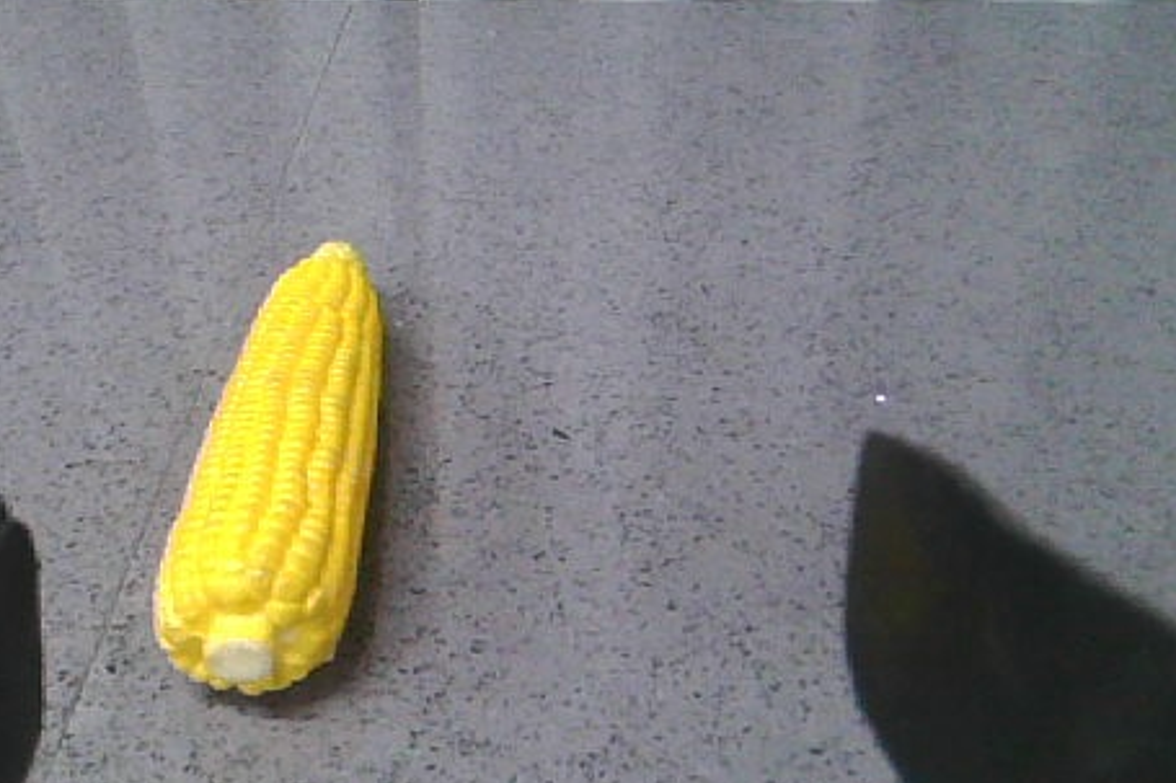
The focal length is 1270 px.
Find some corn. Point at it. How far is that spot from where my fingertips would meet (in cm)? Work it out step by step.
Where the fingertips would meet: pixel (458, 580), depth ≈ 11.7 cm
Corn: pixel (259, 569), depth ≈ 30.3 cm
Ahead = object depth − fingertip depth = 30.3 − 11.7 = 18.6 cm
Right of the fingertips ≈ -4.2 cm
Down from the fingertips ≈ 4.9 cm
Total distance = √(ahead² + right² + down²) = √(18.6² + (-4.2)² + 4.9²) = 19.7 cm
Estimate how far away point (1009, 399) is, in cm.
41.4
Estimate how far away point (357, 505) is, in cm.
33.9
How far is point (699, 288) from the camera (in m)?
0.47
